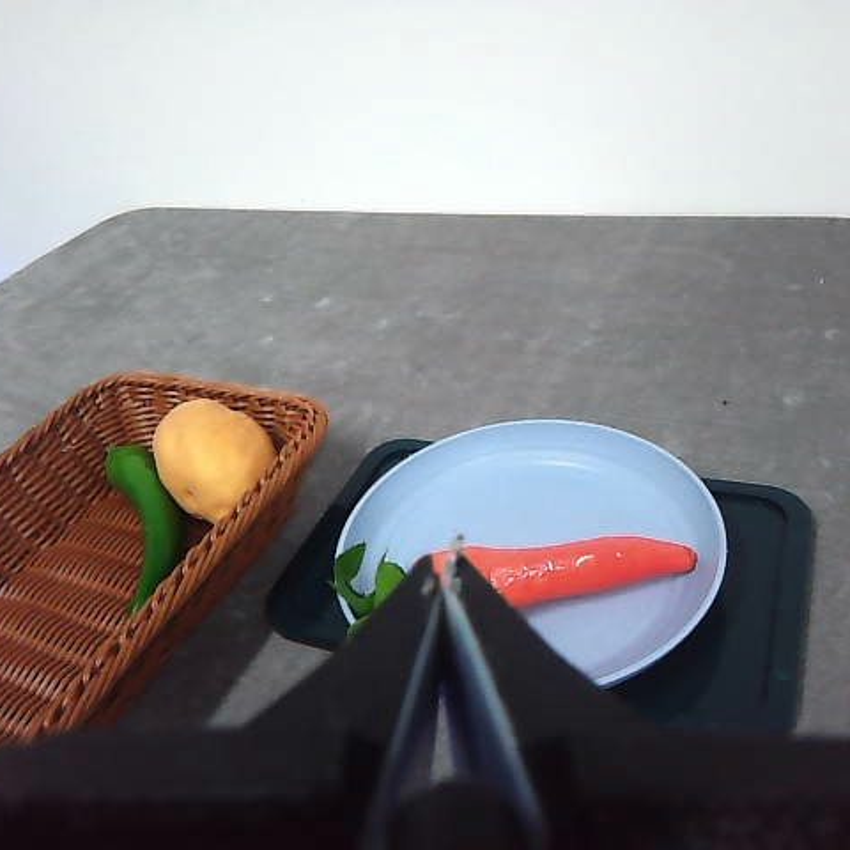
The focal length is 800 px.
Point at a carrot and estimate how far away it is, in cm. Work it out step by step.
Pixel: (528, 574)
Edge pixels: (579, 541), (583, 594)
Size in pixels = √((583 - 579)² + (594 - 541)²) = 53 px
Real size ≈ 2.6 cm
Distance from the camera = focal length × real size / size in pixels = 800 × 2.6 / 53 = 39.2 cm
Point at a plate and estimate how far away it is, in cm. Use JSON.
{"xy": [532, 482], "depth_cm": 47.0}
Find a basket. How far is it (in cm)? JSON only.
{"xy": [0, 638], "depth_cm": 43.8}
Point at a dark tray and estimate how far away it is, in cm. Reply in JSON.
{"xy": [734, 673], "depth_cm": 35.9}
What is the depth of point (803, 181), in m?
0.69
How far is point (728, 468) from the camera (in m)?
0.47
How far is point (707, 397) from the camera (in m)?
0.53
